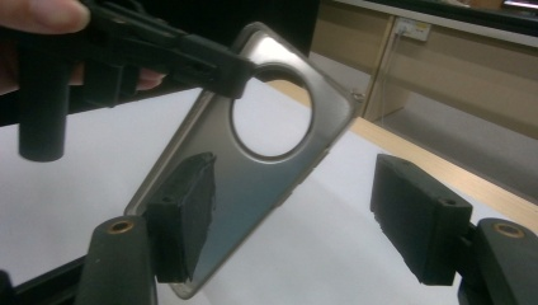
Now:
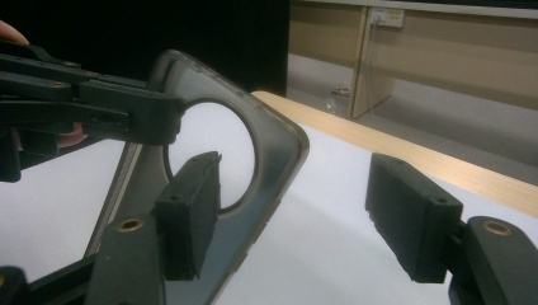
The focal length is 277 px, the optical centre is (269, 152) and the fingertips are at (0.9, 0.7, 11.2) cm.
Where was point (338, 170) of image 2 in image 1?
[353, 163]
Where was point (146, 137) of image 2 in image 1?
[223, 88]
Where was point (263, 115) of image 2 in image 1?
[325, 84]
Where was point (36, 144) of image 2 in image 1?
[125, 83]
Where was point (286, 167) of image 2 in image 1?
[336, 127]
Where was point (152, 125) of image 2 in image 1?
[230, 79]
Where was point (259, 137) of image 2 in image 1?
[318, 101]
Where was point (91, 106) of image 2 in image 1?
[189, 55]
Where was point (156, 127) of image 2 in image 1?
[232, 82]
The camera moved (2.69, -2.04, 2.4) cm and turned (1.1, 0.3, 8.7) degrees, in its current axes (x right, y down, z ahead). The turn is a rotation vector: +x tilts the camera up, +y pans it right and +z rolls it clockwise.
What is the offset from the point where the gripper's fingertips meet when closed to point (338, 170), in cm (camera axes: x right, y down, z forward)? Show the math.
Match in image 1: (353, 163)
Lens distortion: small
With the camera's turn undone = (353, 163) rotated by (-1.1, -0.3, -8.7) degrees = (353, 156)
Parallax in x = 353 - 338 = 15 px
Pixels from centre = 353 - 269 = 84 px
Depth = (focal length * move right - pixels from centre * move ahead) / parallax = (277 * 2.69 - 84 * 2.4) / 15 = (745.13 - 201.6) / 15 = 543.53 / 15 = 36.2 cm
Right of the camera = (x - centre x) * depth / focal length = (338 - 269) * 36.2 / 277 = 9.0 cm
Down from the camera = (y - centre y) * depth / focal length = (170 - 152) * 36.2 / 277 = 2.4 cm
From the fingertips = (right, down, depth) - fingertips = (9.0, 2.4, 36.2) - (0.9, 0.7, 11.2) = (8.1, 1.7, 25.0) cm
Is that point where the fingertips would close? no
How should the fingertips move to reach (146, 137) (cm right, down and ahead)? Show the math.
Match in image 1: (223, 88)
Lens distortion: small
With the camera's turn undone = (223, 88) rotated by (-1.1, -0.3, -8.7) degrees = (213, 101)
Parallax in x = 213 - 146 = 67 px
Pixels from centre = 213 - 269 = -56 px
Depth = (focal length * move right - pixels from centre * move ahead) / parallax = (277 * 2.69 - (-56) * 2.4) / 67 = (745.13 - (-134.4)) / 67 = 879.53 / 67 = 13.1 cm
Right of the camera = (x - centre x) * depth / focal length = (146 - 269) * 13.1 / 277 = -5.8 cm
Down from the camera = (y - centre y) * depth / focal length = (137 - 152) * 13.1 / 277 = -0.7 cm
From the fingertips = (right, down, depth) - fingertips = (-5.8, -0.7, 13.1) - (0.9, 0.7, 11.2) = (-6.7, -1.4, 1.9) cm
Is that point where the fingertips would close? no
